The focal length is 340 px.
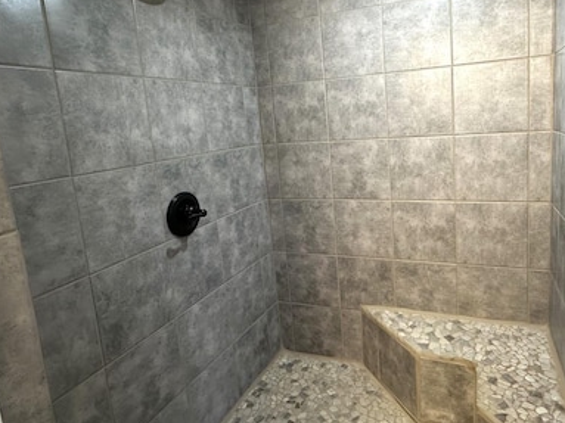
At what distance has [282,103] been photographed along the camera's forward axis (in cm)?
185

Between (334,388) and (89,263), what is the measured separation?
1358 mm

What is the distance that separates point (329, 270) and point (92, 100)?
1.37 metres

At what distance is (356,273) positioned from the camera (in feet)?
6.24

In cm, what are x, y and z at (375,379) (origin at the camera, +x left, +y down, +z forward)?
(-53, 89, 190)

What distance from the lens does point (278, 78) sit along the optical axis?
1.82 m

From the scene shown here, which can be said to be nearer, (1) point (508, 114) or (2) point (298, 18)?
(1) point (508, 114)

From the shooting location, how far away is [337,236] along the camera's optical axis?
6.24ft

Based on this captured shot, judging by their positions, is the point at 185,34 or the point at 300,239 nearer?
the point at 185,34

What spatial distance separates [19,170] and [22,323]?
644 mm

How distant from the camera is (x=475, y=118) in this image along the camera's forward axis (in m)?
1.40

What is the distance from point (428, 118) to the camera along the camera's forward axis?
150cm

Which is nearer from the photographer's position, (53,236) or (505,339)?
(53,236)

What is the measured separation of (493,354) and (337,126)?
1.27m

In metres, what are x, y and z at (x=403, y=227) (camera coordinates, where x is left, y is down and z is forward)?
(-0.64, 0.08, 1.71)

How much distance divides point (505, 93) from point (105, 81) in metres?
1.56

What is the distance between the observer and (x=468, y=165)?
1471 millimetres

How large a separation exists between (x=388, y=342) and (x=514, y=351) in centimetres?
56

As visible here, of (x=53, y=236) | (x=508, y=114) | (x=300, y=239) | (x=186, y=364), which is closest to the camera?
(x=53, y=236)

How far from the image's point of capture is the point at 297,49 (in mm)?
1730

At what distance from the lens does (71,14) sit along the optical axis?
1.09m

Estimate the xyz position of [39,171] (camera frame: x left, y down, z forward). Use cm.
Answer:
(65, -12, 106)

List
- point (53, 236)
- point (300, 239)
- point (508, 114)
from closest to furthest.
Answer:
point (53, 236) → point (508, 114) → point (300, 239)
